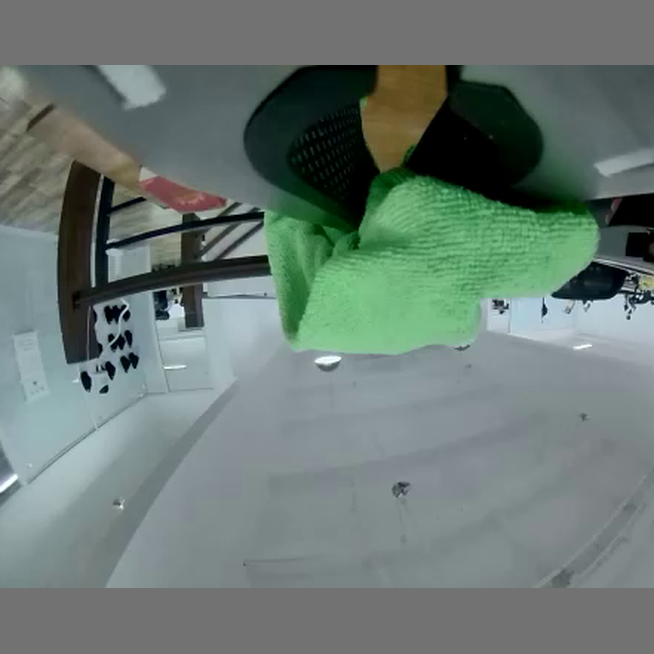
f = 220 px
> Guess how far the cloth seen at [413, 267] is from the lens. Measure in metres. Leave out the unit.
0.07
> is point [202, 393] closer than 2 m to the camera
no
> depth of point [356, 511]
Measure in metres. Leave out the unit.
2.20
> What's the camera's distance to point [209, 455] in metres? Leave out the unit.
1.85
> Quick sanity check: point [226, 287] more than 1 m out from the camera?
yes
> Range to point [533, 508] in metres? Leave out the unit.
1.41
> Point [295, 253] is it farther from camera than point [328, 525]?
no
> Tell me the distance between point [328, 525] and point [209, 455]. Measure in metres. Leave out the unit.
1.55
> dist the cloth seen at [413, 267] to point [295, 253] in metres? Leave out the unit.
0.07
